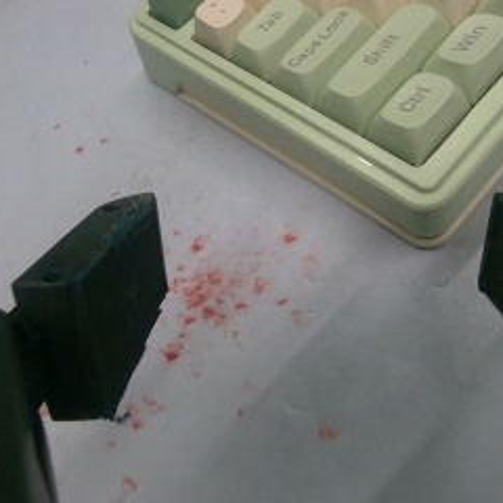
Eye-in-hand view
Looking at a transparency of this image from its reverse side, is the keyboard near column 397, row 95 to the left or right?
left
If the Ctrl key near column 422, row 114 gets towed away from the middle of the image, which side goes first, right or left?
right
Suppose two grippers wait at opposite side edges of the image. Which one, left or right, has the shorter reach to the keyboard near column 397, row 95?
right
